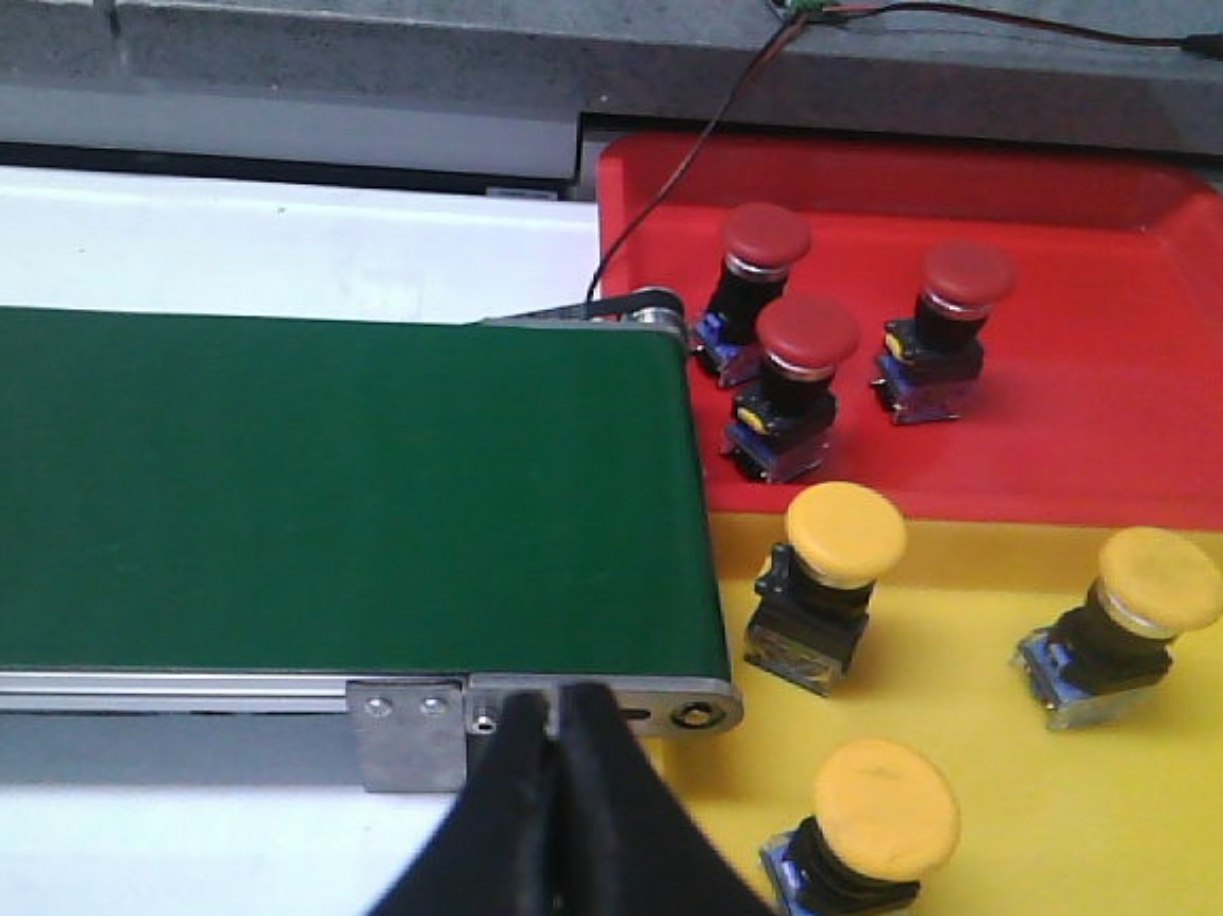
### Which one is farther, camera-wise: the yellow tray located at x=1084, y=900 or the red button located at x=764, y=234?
The red button, I'd say.

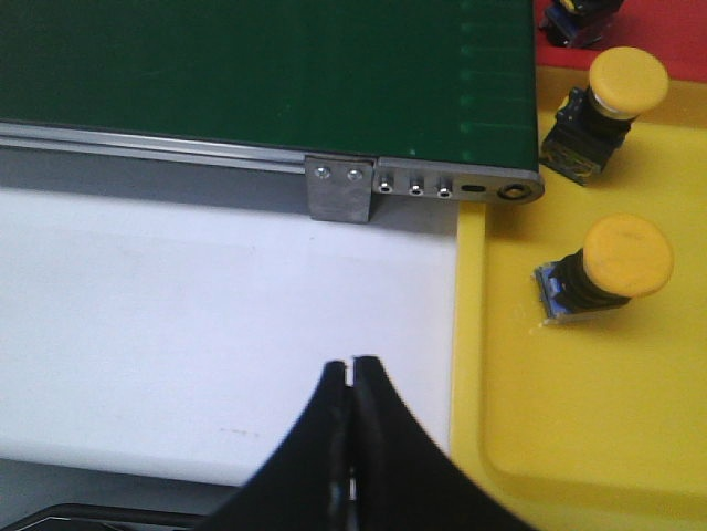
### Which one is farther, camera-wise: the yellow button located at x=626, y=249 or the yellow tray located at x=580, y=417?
The yellow tray, I'd say.

